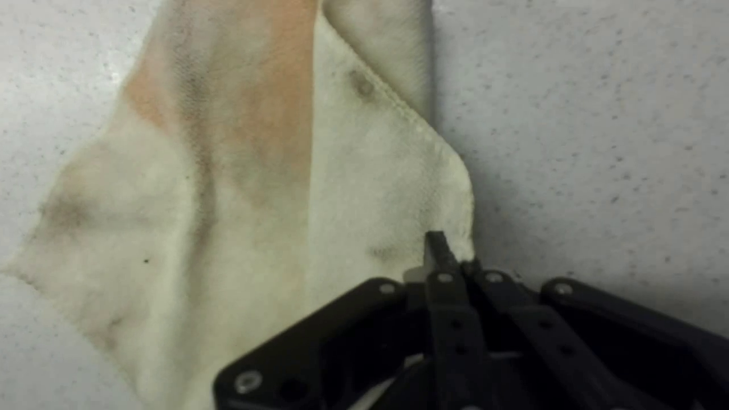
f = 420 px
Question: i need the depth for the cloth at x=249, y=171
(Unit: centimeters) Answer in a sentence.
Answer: From where the picture was taken, the cloth at x=249, y=171 is about 20.6 centimeters away.

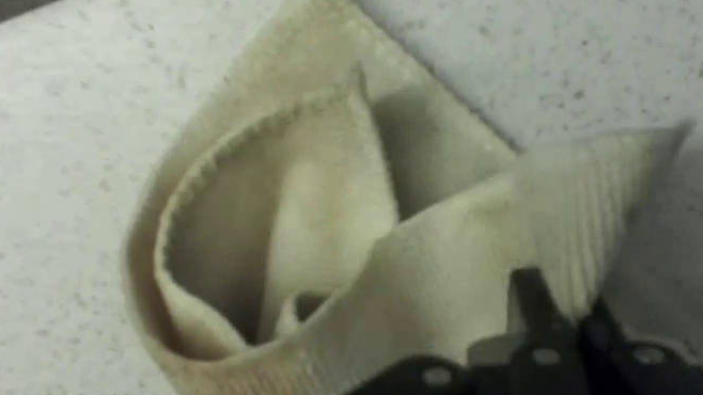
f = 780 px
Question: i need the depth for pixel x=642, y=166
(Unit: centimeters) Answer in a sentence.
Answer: From where the picture was taken, pixel x=642, y=166 is about 17.0 centimeters away.

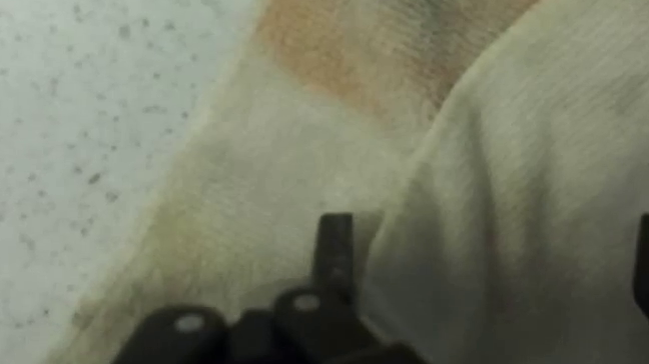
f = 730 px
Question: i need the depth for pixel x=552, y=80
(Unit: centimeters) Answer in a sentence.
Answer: From where the picture was taken, pixel x=552, y=80 is about 16.2 centimeters away.

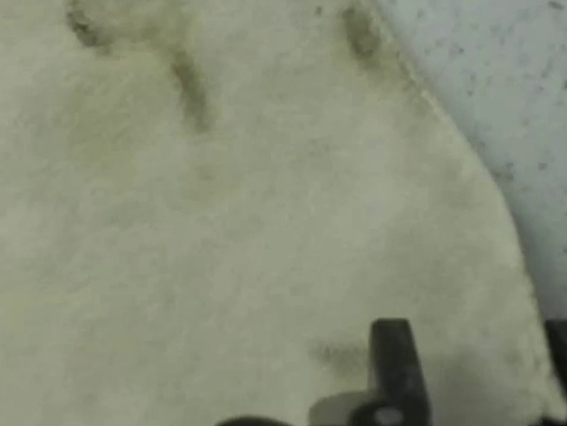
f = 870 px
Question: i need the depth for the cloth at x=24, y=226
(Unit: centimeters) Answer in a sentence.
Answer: From where the picture was taken, the cloth at x=24, y=226 is about 19.7 centimeters away.

